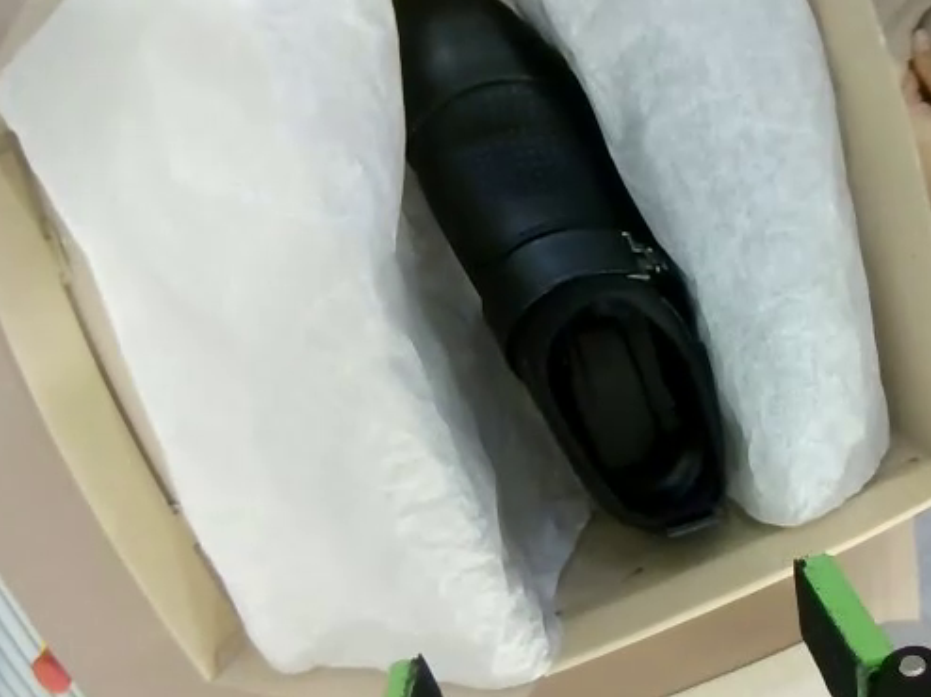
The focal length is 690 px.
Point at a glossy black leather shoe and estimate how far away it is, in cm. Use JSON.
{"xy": [587, 300], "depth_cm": 23.6}
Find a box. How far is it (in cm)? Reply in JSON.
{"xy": [669, 583], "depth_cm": 28.3}
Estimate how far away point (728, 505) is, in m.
0.309
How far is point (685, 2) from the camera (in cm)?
21.1
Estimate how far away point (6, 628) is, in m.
0.524
